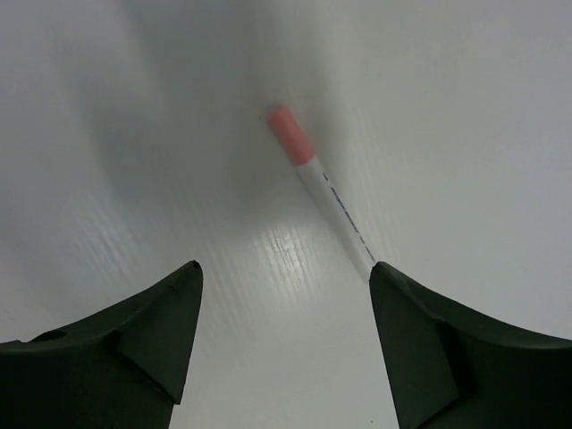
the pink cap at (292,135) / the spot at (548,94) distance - 15.9 cm
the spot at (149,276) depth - 20.5 cm
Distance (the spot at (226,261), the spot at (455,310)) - 14.3 cm
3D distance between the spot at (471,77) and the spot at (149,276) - 21.9 cm
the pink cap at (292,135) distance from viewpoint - 19.0 cm
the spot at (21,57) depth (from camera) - 16.5 cm
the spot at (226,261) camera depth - 20.9 cm
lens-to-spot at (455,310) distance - 9.2 cm
